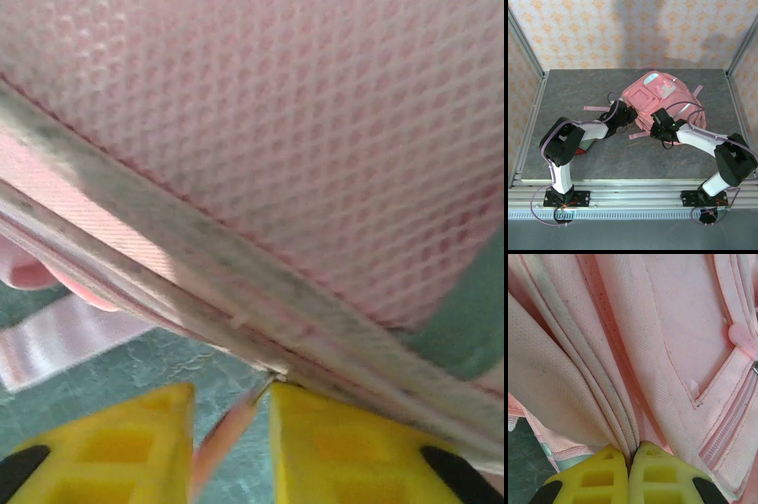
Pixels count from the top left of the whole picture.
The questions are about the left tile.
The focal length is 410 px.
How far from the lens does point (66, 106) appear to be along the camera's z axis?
2.42 inches

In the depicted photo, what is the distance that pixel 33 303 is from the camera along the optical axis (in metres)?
0.17

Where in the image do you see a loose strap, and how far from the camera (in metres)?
[51, 347], 0.169 metres

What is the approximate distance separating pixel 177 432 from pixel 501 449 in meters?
0.05

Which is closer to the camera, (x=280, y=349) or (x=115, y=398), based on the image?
(x=280, y=349)

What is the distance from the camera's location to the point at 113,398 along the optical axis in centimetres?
16.3

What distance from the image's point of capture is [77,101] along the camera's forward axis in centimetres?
6.1

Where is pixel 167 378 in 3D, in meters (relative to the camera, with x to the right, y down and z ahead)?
(-0.032, 0.048, 0.155)

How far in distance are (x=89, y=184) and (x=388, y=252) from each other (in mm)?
47

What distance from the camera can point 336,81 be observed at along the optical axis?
2.25 inches

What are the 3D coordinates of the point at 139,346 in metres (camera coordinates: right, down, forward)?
(-0.044, 0.036, 0.157)

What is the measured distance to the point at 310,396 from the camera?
83 millimetres

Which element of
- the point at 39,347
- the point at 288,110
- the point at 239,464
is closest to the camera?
the point at 288,110

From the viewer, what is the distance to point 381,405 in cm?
7.3

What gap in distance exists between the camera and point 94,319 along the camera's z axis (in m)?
0.16

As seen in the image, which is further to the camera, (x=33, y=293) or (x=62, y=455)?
(x=33, y=293)
